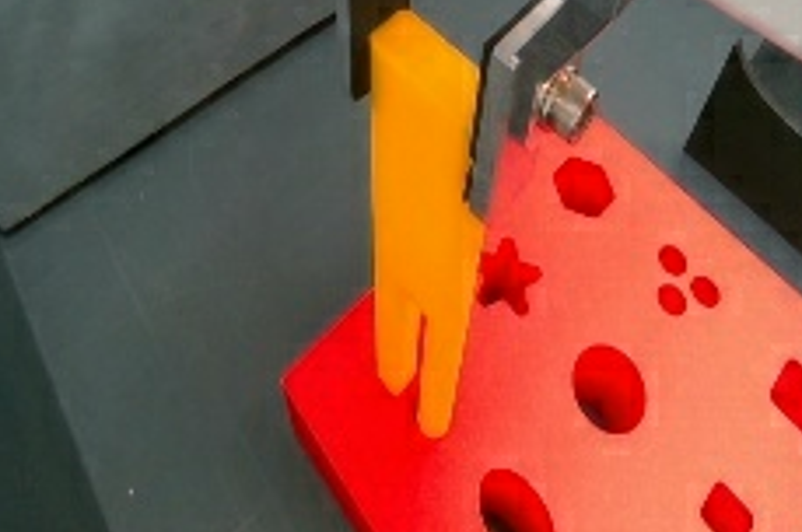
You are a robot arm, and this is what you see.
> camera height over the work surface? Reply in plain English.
The camera is at 11.6 in.
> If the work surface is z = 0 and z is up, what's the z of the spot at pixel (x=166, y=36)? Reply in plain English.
It's 1.5 in up.
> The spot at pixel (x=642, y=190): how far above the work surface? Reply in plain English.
It's 2.0 in up.
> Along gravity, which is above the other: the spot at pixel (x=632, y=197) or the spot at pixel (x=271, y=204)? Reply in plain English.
It's the spot at pixel (x=632, y=197).
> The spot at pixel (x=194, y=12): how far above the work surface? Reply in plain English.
It's 1.6 in up.
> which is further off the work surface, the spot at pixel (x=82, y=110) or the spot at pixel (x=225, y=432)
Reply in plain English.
The spot at pixel (x=82, y=110) is higher.
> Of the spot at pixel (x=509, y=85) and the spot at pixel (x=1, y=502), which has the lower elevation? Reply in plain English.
The spot at pixel (x=1, y=502) is lower.
